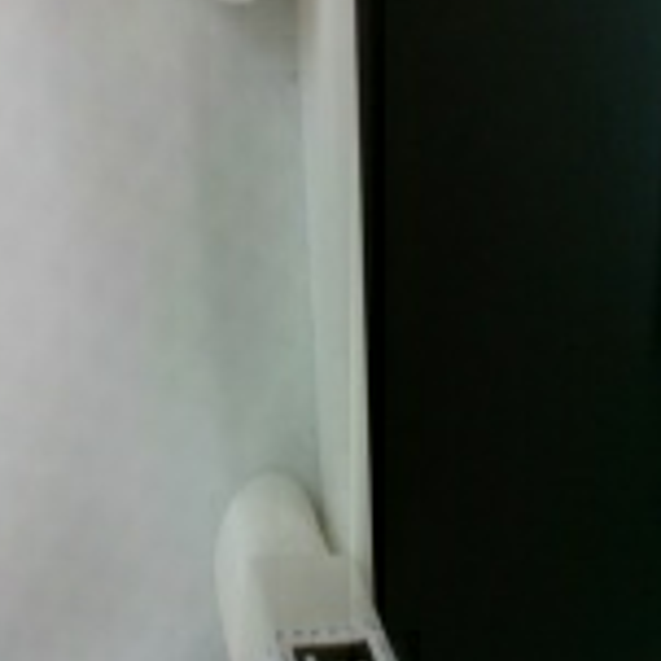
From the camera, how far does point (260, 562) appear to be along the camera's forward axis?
7.13 inches

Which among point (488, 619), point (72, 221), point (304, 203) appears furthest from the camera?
point (488, 619)

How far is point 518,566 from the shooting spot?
0.26 m

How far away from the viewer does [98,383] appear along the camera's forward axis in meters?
0.18

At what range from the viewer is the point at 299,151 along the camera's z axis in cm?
19.1

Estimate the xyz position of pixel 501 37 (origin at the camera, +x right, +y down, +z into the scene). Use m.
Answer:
(0.050, -0.049, 0.211)

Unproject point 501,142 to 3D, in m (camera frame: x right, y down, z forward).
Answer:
(0.052, -0.033, 0.219)

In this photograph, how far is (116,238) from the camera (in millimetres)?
177

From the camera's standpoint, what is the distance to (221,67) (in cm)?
17.9

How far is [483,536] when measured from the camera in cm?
25.0

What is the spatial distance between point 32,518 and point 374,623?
0.307 ft

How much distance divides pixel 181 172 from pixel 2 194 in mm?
44

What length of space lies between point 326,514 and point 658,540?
0.502 ft

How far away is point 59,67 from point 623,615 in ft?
0.80

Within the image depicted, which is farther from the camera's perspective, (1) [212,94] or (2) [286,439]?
(2) [286,439]

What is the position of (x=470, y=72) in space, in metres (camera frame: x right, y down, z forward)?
(0.041, -0.043, 0.210)

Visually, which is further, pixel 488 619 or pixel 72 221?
pixel 488 619

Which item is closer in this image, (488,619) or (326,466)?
(326,466)

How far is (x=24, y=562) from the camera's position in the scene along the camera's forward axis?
185 mm

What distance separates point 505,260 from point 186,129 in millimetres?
108

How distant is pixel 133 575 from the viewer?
198mm

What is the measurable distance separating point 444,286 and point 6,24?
0.433ft

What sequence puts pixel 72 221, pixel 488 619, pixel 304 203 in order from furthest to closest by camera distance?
pixel 488 619 → pixel 304 203 → pixel 72 221
